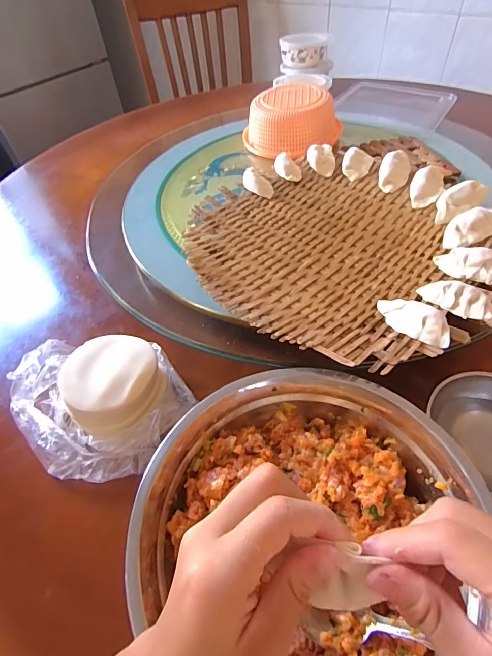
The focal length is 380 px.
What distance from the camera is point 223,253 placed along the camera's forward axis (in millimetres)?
449

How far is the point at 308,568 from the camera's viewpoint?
15.7cm

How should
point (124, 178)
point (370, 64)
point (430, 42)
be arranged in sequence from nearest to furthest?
point (124, 178)
point (430, 42)
point (370, 64)

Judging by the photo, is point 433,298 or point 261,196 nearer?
point 433,298

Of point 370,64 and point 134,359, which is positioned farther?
point 370,64

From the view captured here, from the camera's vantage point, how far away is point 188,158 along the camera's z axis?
2.205 ft

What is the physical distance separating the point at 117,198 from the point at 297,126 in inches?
12.48

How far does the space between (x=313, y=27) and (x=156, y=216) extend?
3.913 feet

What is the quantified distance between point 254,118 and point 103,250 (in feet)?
1.17

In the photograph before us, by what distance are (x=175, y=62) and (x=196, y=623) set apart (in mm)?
1631

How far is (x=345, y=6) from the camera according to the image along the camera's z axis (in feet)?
3.92

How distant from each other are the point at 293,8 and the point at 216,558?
5.491ft

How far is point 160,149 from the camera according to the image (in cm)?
70.8

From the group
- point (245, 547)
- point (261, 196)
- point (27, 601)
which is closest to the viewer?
point (245, 547)

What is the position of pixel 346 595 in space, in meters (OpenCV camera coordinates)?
(0.044, 0.118, 0.166)

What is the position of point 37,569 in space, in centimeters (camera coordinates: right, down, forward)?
(-17.1, 19.8, 30.8)

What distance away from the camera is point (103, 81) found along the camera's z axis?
170.4cm

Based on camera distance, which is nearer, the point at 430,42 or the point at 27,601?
the point at 27,601

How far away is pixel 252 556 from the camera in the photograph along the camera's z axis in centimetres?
14.8

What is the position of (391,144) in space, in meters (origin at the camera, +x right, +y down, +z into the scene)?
(0.245, -0.309, 0.633)

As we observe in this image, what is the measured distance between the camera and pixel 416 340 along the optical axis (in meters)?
0.34

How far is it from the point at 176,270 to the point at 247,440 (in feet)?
0.82

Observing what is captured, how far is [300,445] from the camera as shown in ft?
1.05
